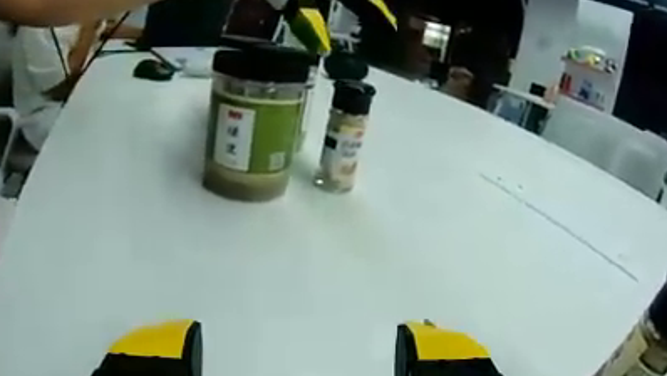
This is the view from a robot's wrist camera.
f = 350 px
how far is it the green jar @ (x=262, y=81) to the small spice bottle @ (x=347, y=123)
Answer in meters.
about 0.100 m
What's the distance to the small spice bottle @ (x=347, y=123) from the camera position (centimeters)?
about 33.0 cm
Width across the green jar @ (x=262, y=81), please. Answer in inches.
about 3.0 in
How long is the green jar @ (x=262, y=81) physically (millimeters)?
about 131 mm
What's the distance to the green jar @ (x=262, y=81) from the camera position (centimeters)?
about 27.0 cm
